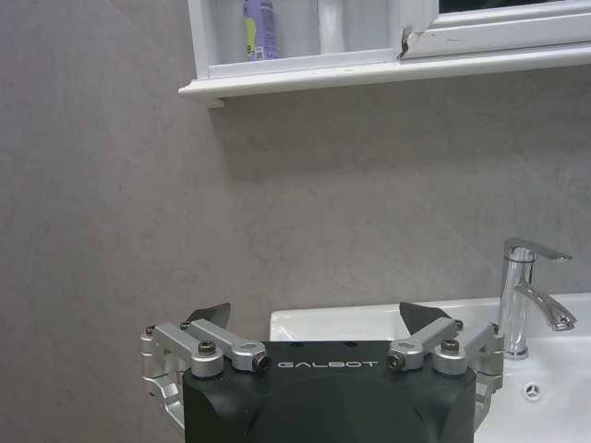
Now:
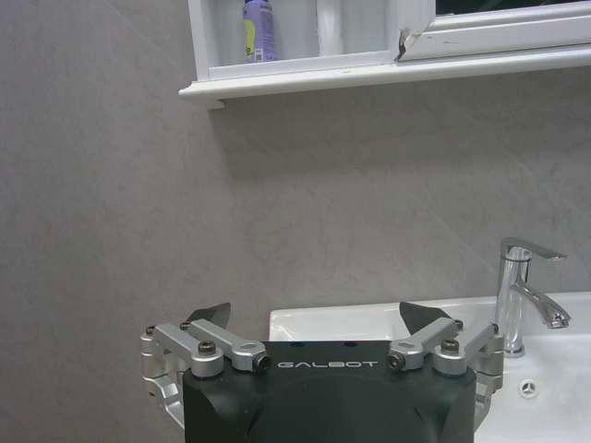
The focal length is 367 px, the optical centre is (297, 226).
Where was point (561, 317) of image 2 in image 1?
[567, 319]
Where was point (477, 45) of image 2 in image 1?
[481, 43]
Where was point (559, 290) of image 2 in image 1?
[564, 291]
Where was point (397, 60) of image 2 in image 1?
[400, 58]
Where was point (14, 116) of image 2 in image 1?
[13, 115]
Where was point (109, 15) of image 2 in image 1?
[108, 13]
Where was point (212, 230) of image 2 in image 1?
[212, 230]
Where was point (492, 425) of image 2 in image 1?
[496, 429]
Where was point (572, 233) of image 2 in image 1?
[577, 233]
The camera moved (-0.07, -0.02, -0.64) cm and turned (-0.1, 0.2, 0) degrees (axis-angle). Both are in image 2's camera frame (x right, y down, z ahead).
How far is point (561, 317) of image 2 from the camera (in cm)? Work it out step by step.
Same point in image 1: (567, 319)
Lens distortion: small
With the camera's turn undone = (567, 319) rotated by (0.1, -0.2, 0) degrees = (565, 318)
Parallax in x = 565 - 561 = 4 px, too small to triangulate
Estimated depth ~ 46.9 cm
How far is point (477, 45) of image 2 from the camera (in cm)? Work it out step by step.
Same point in image 1: (481, 43)
Lens distortion: small
With the camera's turn undone = (481, 43) rotated by (0.1, -0.2, 0) degrees = (480, 43)
Parallax in x = 480 - 477 = 3 px, too small to triangulate
Estimated depth ~ 47.1 cm
